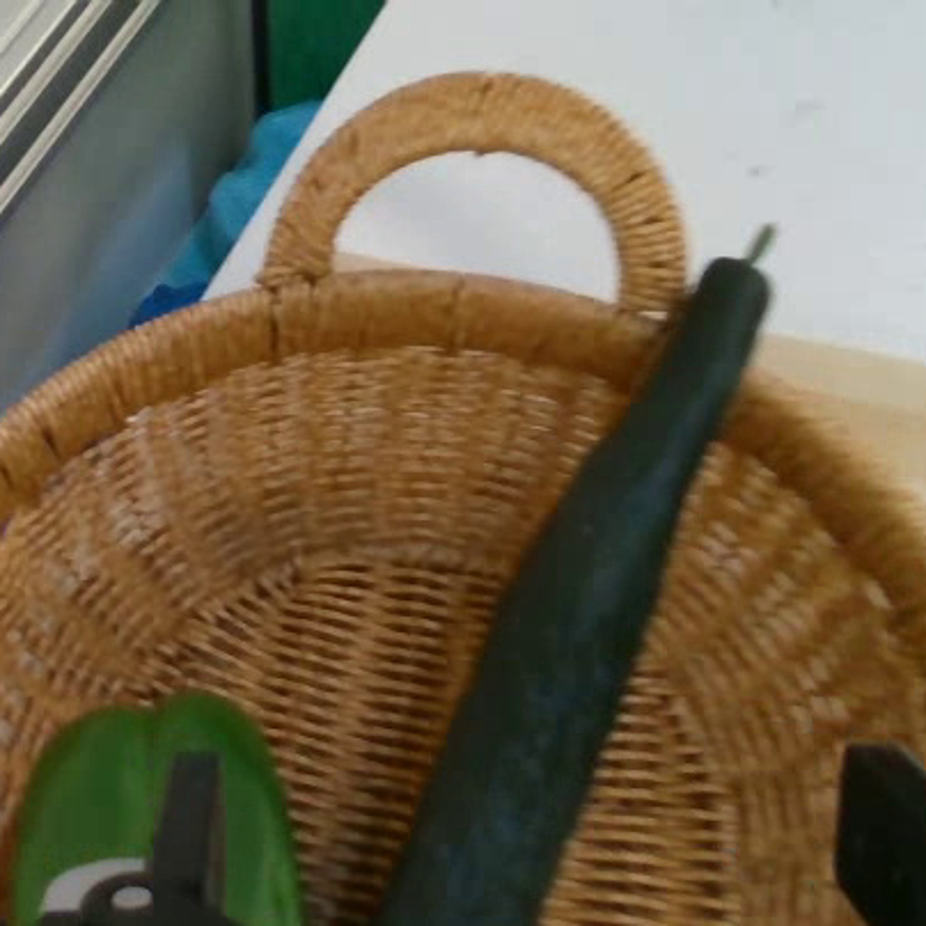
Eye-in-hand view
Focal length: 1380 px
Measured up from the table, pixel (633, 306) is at 9 cm.
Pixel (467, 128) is 13 cm above the table.
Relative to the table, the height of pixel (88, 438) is 8 cm.
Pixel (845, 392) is 0 cm above the table.
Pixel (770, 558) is 4 cm above the table.
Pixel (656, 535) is 9 cm above the table.
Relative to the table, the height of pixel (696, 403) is 10 cm.
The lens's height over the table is 36 cm.
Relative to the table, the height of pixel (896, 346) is 0 cm.
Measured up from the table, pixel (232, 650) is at 2 cm.
